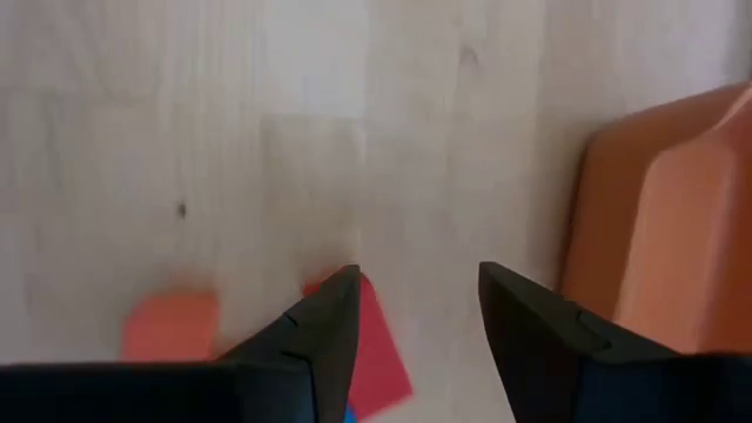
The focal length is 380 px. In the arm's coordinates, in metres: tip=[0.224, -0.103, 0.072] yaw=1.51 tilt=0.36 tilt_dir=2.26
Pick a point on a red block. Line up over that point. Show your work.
Red block: at (378, 354)
Going straight down, the gripper lands at: (355, 233)
Error right in the image: about 0.005 m
Error up in the image: about -0.050 m
Image right, in the arm's axes = (cos(yaw), sin(yaw)) = (cos(1.51), sin(1.51)) = (0.061, 0.998)
Image up, in the arm's axes = (-sin(yaw), cos(yaw)) = (-0.998, 0.061)
Move = error right * image right + error up * image up = 0.005 * (0.061, 0.998) + (-0.050) * (-0.998, 0.061) = (0.050, 0.002) m
Goal = tip + move = (0.224, -0.103) + (0.050, 0.002) = (0.274, -0.101) m
Distance to move = sqrt(0.050^2 + 0.002^2) = 0.050 m
Lined up already (within 0.02 m)? 0.050 >= 0.02, so no
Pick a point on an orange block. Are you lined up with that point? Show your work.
Orange block: at (168, 326)
Going straight down, the gripper lands at: (355, 233)
Error right in the image: about -0.076 m
Error up in the image: about -0.028 m
Image right, in the arm's axes = (cos(yaw), sin(yaw)) = (cos(1.51), sin(1.51)) = (0.061, 0.998)
Image up, in the arm's axes = (-sin(yaw), cos(yaw)) = (-0.998, 0.061)
Move = error right * image right + error up * image up = -0.076 * (0.061, 0.998) + (-0.028) * (-0.998, 0.061) = (0.023, -0.078) m
Goal = tip + move = (0.224, -0.103) + (0.023, -0.078) = (0.247, -0.181) m
Distance to move = sqrt(0.023^2 + (-0.078)^2) = 0.081 m
Lined up (within 0.02 m)? 0.081 >= 0.02, so no
